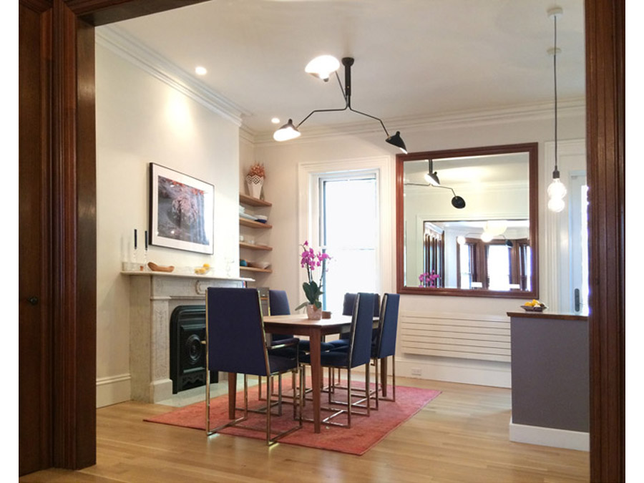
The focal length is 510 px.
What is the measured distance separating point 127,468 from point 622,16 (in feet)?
9.69

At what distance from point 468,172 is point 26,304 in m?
4.68

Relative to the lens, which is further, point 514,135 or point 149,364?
point 514,135

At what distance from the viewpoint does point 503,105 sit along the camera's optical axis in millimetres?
5559

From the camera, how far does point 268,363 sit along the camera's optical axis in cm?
321

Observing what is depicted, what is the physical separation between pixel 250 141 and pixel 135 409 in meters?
3.90

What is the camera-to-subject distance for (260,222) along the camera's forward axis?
6496 mm

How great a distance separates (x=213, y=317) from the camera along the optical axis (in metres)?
3.33

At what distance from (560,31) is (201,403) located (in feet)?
13.5

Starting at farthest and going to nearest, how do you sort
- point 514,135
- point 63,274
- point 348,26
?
point 514,135
point 348,26
point 63,274

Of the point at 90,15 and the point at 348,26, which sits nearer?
the point at 90,15

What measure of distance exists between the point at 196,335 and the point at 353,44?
2.95 metres

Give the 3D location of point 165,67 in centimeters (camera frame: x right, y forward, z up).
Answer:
(-145, 468, 161)

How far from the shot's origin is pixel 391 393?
473 cm

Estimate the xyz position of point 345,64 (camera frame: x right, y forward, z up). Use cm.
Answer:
(21, 451, 158)

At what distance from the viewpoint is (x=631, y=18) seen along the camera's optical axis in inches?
50.9

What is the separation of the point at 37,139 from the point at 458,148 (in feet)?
14.6

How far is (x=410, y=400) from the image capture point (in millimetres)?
4465

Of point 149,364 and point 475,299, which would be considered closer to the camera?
point 149,364

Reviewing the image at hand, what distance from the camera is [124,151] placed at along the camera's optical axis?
14.0ft

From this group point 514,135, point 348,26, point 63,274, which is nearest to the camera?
point 63,274

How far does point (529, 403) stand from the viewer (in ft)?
10.7

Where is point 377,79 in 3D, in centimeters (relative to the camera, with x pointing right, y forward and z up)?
(54, 495, 159)
